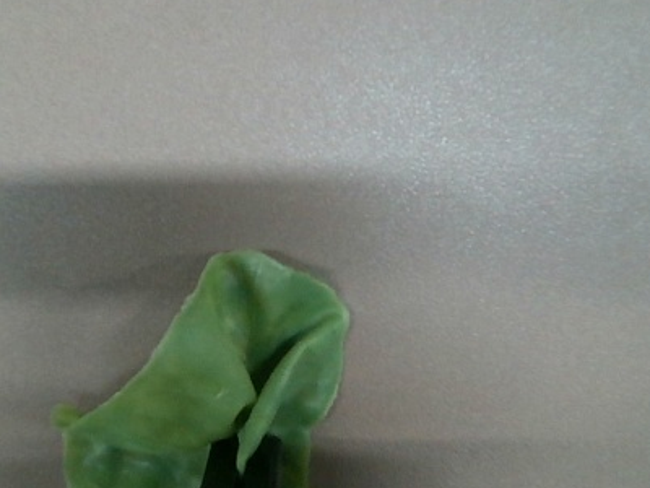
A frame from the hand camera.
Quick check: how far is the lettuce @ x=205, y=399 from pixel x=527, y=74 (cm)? Somewhere around 10.8 cm.
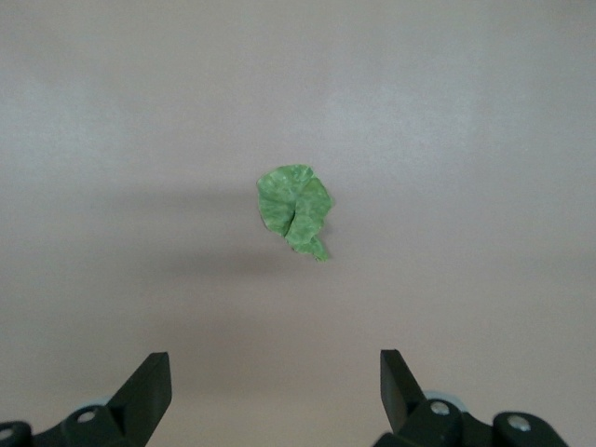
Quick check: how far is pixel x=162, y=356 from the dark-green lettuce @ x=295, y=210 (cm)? Somewhere around 37.5 cm.
